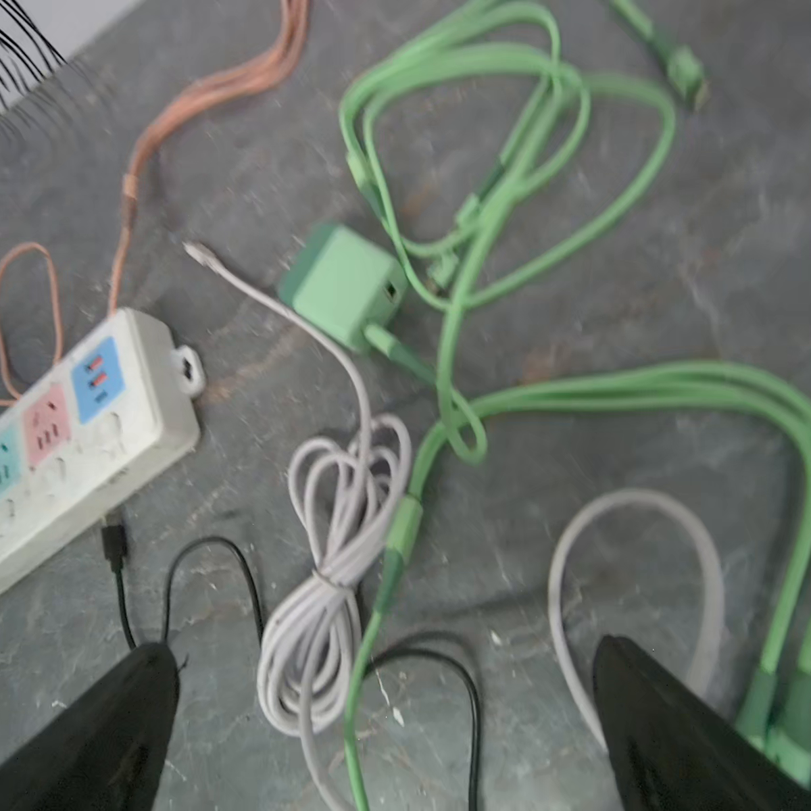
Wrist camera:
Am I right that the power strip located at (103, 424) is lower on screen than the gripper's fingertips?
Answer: No.
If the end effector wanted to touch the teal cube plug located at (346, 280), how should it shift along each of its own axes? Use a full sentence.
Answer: To touch the teal cube plug located at (346, 280), the robot must shift its gripper 0.018 m left, 0.045 m up and 0.133 m forward.
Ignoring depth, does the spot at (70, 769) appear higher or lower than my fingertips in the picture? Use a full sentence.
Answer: In the picture, the spot at (70, 769) appears lower than the fingertips.
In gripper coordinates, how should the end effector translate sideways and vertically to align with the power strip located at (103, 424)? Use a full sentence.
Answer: In the gripper's own frame, pointing the fingers straight at the power strip located at (103, 424) calls for a shift of 0.145 m left and 0.024 m down.
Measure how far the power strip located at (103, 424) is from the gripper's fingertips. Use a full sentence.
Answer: The power strip sits 0.201 m from the gripper's fingertips.
